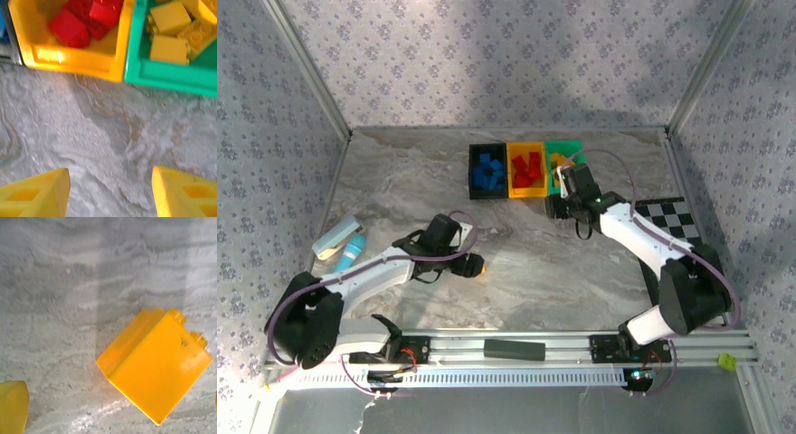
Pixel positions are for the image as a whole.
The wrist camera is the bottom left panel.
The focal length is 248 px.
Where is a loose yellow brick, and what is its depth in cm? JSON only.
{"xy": [155, 363], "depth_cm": 10.4}
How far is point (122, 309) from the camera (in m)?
0.13
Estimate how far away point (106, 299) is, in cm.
13.1
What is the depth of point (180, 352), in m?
0.11
